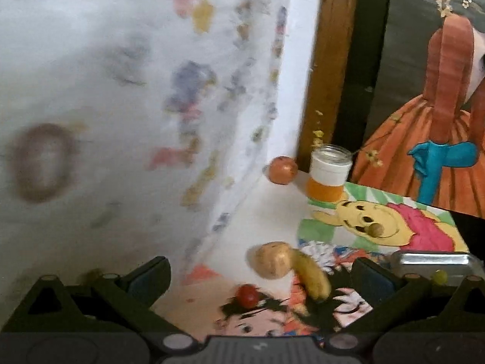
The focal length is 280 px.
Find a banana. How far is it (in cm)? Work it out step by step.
Location: (312, 279)
Edges: (299, 280), (321, 267)
Apparent size = √((321 − 299)² + (280 − 267)²) = 26 px
Real size ≈ 3.6 cm
Depth = focal length × real size / apparent size = 280 × 3.6 / 26 = 38.8 cm
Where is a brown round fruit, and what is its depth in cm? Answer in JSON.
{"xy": [272, 258], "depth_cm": 36.1}
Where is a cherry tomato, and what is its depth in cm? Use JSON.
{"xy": [247, 294], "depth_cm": 32.7}
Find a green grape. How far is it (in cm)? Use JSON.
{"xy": [440, 275], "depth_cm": 38.1}
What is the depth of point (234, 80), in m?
0.268
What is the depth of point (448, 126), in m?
0.732
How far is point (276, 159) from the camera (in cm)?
63.4
